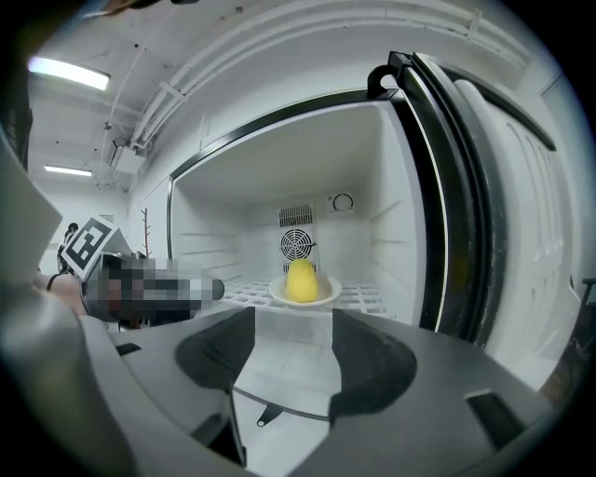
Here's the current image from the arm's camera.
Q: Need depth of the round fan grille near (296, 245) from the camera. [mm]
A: 360mm.
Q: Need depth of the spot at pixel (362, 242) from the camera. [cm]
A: 30.9cm.
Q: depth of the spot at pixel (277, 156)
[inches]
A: 8.1in.
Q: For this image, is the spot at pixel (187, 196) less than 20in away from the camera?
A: Yes.
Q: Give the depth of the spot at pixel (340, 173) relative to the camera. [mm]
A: 261mm.
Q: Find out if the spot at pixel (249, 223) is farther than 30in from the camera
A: No.
